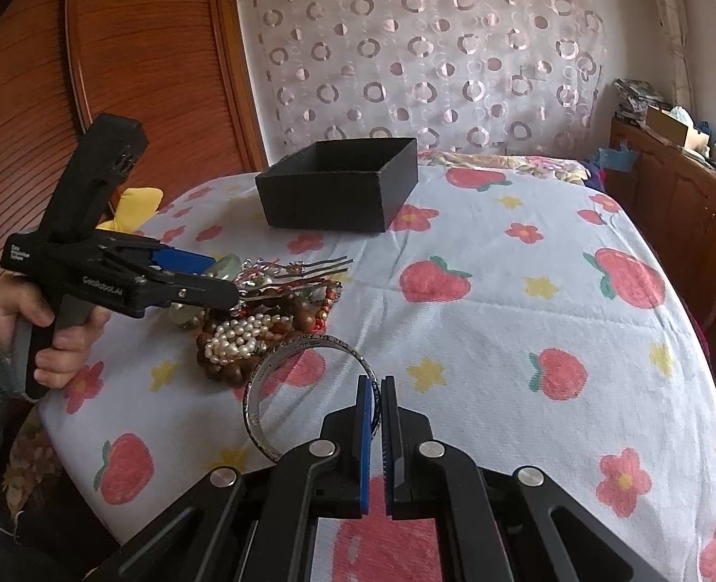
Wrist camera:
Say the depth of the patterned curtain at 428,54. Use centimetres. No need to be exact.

approx. 152 centimetres

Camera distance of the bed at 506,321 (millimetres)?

approx. 176 millimetres

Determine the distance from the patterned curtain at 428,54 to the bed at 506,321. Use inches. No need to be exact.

approx. 80 inches

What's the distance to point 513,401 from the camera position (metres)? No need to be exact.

approx. 0.14 metres

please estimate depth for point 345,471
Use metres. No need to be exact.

approx. 0.07 metres

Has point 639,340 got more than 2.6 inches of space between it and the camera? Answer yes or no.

yes

